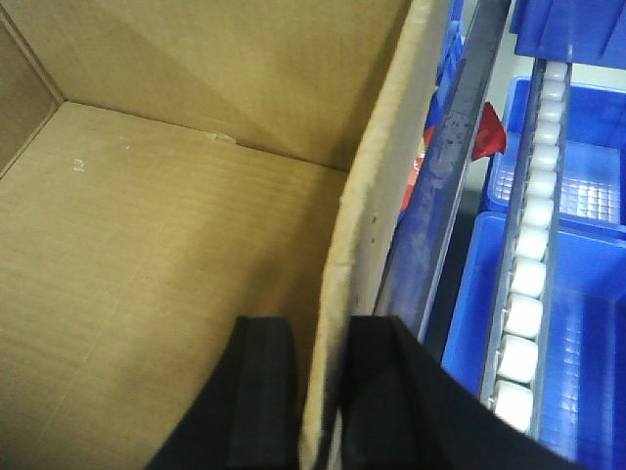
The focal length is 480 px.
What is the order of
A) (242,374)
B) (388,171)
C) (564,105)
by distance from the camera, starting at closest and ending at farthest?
(242,374) → (388,171) → (564,105)

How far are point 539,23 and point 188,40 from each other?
406 mm

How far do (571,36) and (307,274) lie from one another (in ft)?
1.415

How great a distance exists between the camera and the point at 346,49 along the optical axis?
249 mm

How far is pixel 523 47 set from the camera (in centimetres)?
55.2

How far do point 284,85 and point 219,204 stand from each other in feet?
0.308

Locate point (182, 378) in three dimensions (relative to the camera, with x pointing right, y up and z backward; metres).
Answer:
(-0.073, -0.089, -0.274)

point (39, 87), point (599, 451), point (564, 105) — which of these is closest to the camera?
point (39, 87)

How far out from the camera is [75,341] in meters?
0.288

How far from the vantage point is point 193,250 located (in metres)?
0.316

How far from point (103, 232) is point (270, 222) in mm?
112

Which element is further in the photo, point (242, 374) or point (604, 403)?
point (604, 403)

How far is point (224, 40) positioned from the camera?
27.9 cm

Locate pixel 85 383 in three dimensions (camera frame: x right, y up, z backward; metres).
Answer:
(-0.128, -0.092, -0.276)

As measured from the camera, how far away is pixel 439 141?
17.01 inches

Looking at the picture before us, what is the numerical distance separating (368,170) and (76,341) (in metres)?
0.251

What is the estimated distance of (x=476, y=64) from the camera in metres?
0.496

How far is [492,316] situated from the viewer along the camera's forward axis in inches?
14.90

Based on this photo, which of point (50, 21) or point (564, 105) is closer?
point (50, 21)

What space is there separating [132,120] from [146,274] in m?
0.138

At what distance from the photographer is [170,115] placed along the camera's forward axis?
36.6cm

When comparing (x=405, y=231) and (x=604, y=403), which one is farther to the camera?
(x=604, y=403)

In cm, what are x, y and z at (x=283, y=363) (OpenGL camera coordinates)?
(-0.5, -2.7, -9.0)
